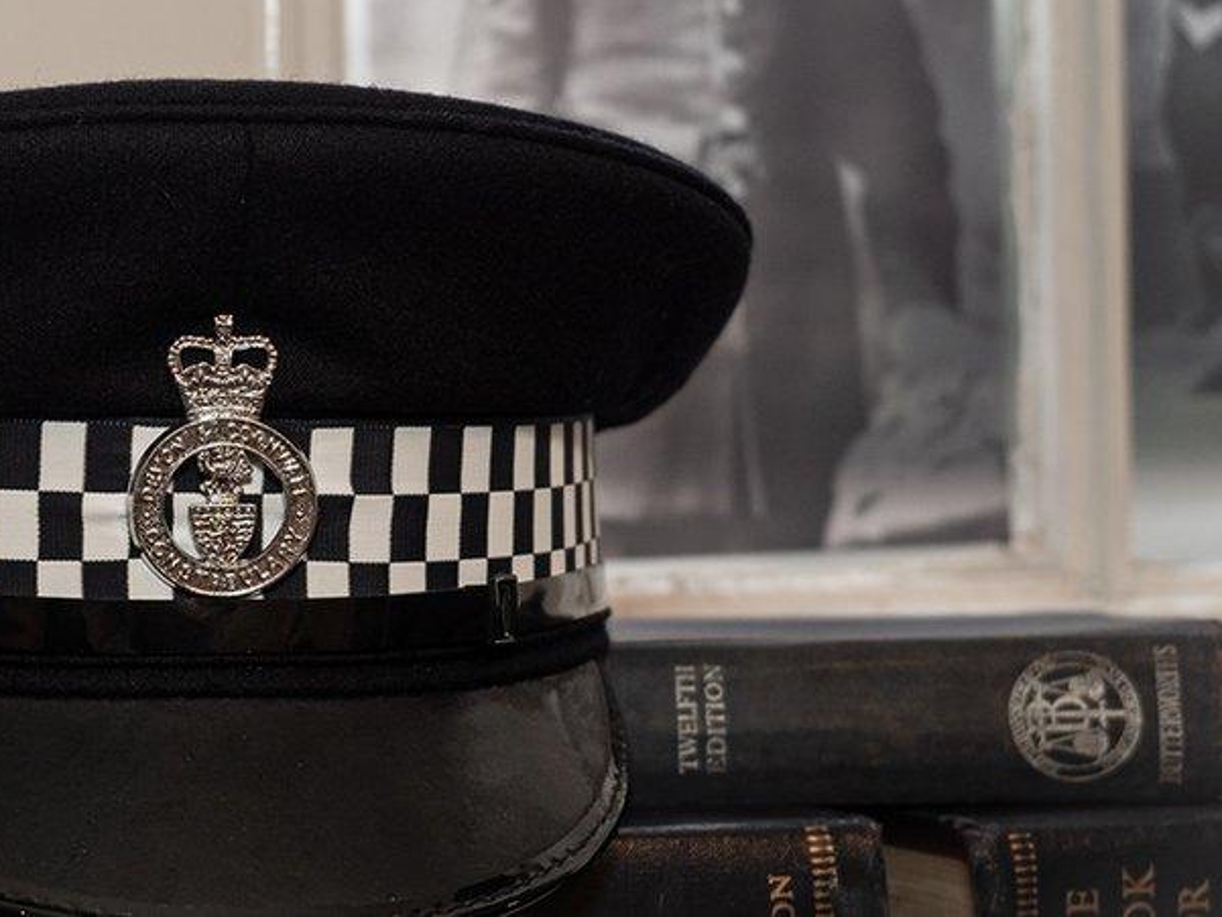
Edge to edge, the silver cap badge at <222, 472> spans 1.3in.
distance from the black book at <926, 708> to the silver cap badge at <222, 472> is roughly 7.7in
